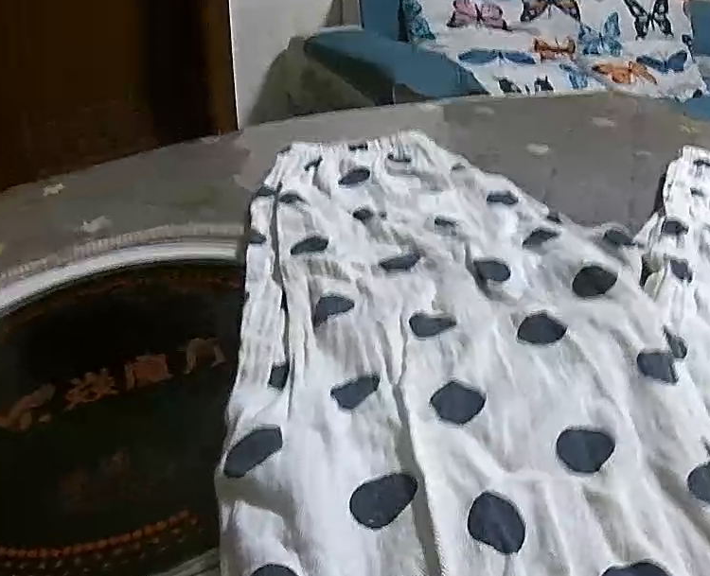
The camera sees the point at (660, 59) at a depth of 2351 millimeters.
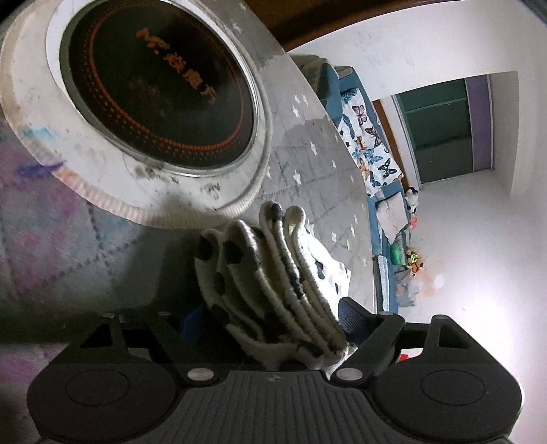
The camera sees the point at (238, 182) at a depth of 233 millimeters.
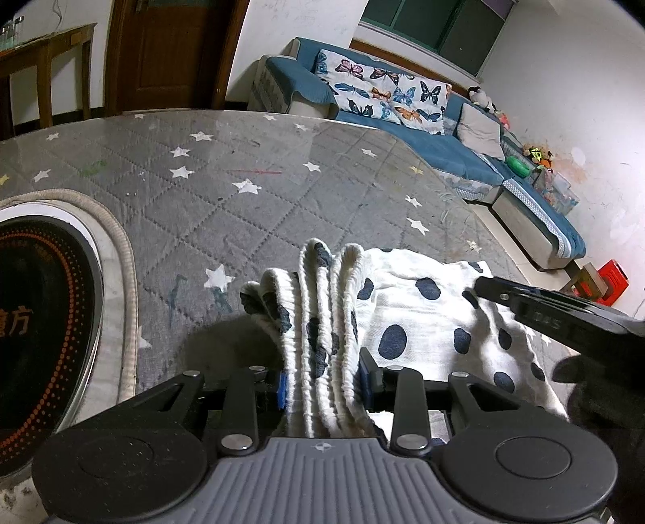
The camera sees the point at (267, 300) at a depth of 134 millimeters.
